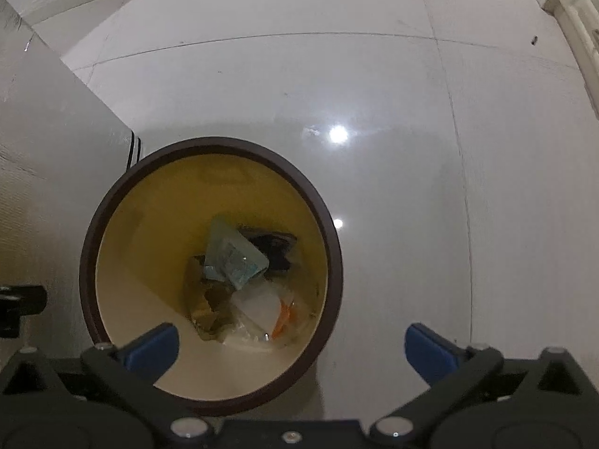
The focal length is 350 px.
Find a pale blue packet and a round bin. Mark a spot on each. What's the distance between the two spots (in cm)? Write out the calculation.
Pale blue packet: pixel (236, 260), depth ≈ 46.7 cm
Round bin: pixel (212, 177), depth ≈ 35.8 cm
Gap in the image plane ≈ 9.2 cm
Depth gap = 46.7 − 35.8 = 10.9 cm
Total distance = √(gap in the image plane² + depth gap²) = √(9.2² + 10.9²) = 14.3 cm
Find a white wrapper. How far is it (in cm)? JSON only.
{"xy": [257, 307], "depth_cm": 51.1}
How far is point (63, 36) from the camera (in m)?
0.717
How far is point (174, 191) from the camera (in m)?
0.362
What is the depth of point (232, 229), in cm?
46.3
